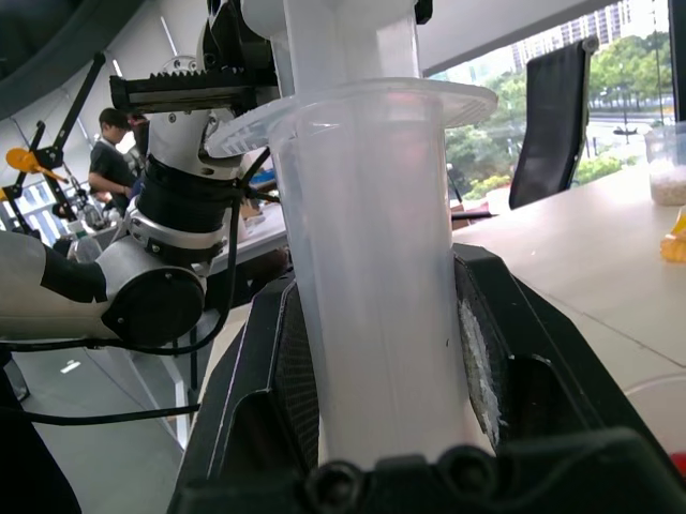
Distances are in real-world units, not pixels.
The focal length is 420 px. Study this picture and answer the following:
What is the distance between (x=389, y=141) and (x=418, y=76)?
17 mm

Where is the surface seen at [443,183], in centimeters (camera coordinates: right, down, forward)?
(2.0, -1.4, 8.2)

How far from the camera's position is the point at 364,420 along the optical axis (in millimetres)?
83

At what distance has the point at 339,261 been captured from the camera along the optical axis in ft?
0.256

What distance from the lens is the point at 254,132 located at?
78 millimetres

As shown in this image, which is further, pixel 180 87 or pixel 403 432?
pixel 180 87

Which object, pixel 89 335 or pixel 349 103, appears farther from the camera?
pixel 89 335

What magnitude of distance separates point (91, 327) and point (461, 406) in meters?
0.283

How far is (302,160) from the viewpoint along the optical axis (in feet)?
0.252

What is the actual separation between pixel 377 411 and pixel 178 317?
262mm

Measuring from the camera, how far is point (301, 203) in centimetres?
7.9

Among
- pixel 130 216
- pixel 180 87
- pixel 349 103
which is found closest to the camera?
pixel 349 103

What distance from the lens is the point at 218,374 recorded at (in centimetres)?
6.5

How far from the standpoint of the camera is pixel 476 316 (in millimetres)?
72

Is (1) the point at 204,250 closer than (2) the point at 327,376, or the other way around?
(2) the point at 327,376

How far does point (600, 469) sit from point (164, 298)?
288mm

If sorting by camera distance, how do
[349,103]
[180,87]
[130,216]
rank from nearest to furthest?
1. [349,103]
2. [180,87]
3. [130,216]

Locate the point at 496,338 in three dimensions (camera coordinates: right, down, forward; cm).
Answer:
(2.4, 1.2, 6.3)

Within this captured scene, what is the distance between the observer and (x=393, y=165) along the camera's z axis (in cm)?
7.5

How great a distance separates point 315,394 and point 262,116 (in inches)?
2.11

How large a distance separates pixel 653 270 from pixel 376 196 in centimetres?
48.0

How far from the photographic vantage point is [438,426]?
0.276ft

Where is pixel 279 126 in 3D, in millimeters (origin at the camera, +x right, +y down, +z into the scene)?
(-11, -23, 77)
